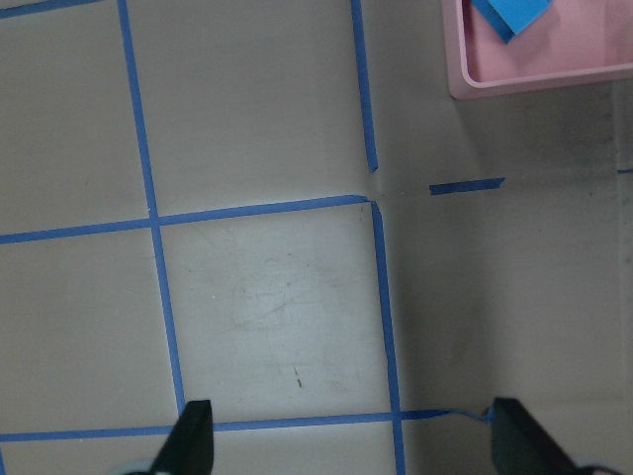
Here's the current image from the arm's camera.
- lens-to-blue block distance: 16.1in.
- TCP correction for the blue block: 6.1in right / 8.9in up.
